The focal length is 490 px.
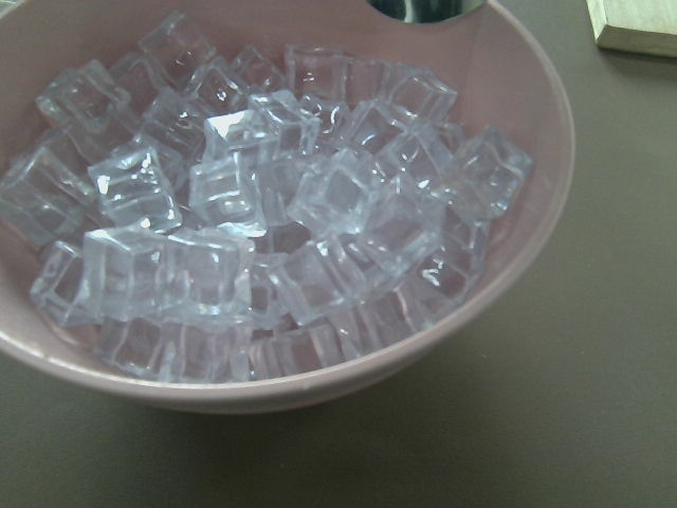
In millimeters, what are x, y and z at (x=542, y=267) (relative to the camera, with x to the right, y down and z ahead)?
(97, 5, 236)

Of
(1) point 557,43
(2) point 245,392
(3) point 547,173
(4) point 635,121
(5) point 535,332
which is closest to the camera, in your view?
(2) point 245,392

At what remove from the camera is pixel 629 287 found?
23.1 centimetres

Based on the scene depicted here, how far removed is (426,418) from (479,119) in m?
0.121

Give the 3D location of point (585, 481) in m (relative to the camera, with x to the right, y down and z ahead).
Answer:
(0.093, 0.085, 0.185)

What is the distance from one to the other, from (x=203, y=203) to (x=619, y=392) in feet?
0.599

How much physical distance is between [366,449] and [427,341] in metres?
0.098

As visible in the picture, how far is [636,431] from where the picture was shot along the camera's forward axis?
195 mm

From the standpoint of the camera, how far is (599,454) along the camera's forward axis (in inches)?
7.49

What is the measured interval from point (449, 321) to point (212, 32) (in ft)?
0.580

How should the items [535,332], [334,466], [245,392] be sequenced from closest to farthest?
[245,392], [334,466], [535,332]

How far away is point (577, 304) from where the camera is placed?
22.5 cm

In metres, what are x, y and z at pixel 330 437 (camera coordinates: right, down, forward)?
(-0.003, 0.070, 0.191)

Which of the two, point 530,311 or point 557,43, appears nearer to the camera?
point 530,311

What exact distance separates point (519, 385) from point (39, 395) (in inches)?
7.71

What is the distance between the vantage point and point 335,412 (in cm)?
19.7

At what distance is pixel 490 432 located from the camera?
19.4cm

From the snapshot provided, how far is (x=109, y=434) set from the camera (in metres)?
0.190

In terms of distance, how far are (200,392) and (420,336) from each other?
0.048 m

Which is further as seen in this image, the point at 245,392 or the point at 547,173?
the point at 547,173

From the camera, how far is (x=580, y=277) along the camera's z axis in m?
0.233

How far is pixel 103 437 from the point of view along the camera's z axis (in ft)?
0.621

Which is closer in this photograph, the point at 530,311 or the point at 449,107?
the point at 449,107
